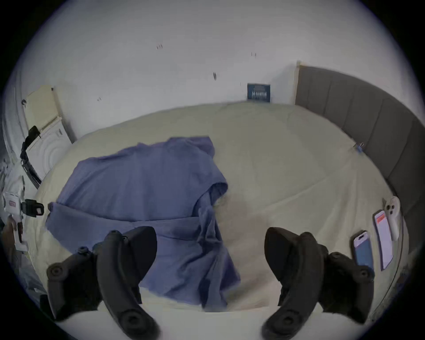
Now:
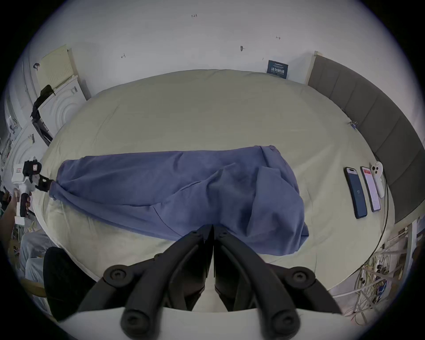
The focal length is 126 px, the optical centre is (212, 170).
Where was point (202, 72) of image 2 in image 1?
[172, 113]
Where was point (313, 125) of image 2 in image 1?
[309, 178]
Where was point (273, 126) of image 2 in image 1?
[242, 207]
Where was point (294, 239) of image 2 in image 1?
moved
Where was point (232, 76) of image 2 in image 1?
[203, 114]
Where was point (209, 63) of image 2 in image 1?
[183, 99]
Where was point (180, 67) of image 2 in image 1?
[154, 107]
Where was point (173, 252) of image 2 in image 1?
on the gripper
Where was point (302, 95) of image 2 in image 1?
[290, 124]
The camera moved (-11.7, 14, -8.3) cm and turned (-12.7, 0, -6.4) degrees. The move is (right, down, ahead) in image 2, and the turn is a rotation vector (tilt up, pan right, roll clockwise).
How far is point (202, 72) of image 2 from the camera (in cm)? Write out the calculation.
Same point in image 1: (172, 113)
Lens distortion: too large to triangulate
Depth by eye ≈ 65.3 cm
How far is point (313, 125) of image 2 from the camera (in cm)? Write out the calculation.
Same point in image 1: (309, 178)
Lens distortion: too large to triangulate
Depth by eye ≈ 31.4 cm
